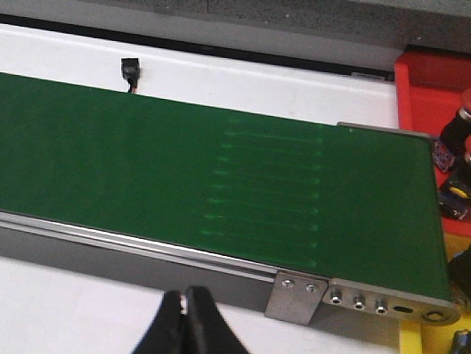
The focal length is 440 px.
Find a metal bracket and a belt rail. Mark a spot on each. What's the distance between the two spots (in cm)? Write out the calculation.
Metal bracket: at (296, 296), depth: about 30.3 cm
Belt rail: at (80, 235), depth: about 31.7 cm
Gap across the image: about 15.8 cm
Depth gap = 31.7 - 30.3 = 1.4 cm
Total distance = sqrt(gap across the image^2 + depth gap^2) = sqrt(15.8^2 + 1.4^2) = 15.9 cm
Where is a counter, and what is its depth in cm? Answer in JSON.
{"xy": [34, 322], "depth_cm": 34.1}
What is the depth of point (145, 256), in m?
0.314
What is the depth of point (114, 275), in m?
0.355
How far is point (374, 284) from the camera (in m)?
0.281
